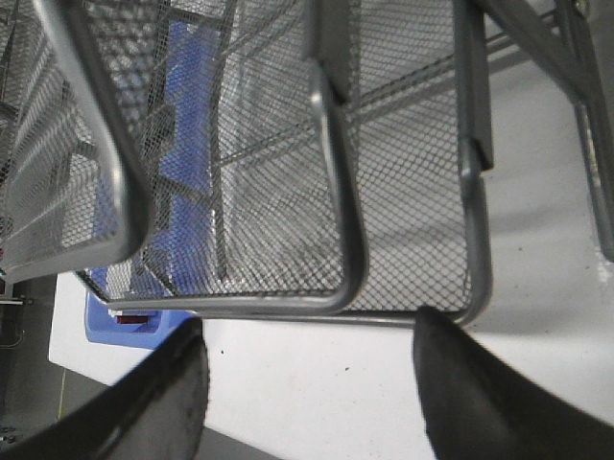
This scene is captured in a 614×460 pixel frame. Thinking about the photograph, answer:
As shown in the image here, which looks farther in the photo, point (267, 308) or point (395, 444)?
point (395, 444)

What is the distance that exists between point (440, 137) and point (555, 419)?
0.179 metres

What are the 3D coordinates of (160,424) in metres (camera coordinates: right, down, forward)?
(-0.024, 0.035, 0.080)

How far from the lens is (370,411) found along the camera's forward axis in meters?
0.248

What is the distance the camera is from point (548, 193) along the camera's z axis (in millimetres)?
192

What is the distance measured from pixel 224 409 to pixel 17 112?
0.248 metres

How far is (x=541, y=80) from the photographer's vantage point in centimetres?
20.2

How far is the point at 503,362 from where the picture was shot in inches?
3.36

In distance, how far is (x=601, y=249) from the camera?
17.3 centimetres

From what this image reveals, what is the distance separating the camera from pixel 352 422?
256mm

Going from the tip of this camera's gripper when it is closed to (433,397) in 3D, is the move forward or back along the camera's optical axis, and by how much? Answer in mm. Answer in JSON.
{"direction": "back", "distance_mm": 18}

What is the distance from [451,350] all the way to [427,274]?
0.480 ft

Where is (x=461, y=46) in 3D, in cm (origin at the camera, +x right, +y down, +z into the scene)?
(4.8, -5.3, 14.5)

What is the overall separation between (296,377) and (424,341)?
0.692ft

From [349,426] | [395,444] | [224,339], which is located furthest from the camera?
[224,339]

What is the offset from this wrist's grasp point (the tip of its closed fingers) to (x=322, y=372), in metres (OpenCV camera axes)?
(0.008, 0.059, 0.163)

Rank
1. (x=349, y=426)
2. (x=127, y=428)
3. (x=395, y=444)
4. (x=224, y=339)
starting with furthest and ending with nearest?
1. (x=224, y=339)
2. (x=349, y=426)
3. (x=395, y=444)
4. (x=127, y=428)

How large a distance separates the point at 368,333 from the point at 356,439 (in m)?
0.056

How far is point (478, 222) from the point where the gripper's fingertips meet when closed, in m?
0.065

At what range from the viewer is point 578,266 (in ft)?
0.591

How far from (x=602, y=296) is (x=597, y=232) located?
23 mm

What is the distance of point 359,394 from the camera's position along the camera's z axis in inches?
10.04

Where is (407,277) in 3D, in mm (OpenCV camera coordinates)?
(53, 30, 241)

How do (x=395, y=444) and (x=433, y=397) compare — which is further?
(x=395, y=444)

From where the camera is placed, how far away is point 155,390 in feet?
0.264

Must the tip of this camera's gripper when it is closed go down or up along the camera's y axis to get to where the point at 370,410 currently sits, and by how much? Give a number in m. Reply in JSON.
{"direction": "down", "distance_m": 0.068}

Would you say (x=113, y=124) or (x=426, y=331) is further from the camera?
(x=426, y=331)
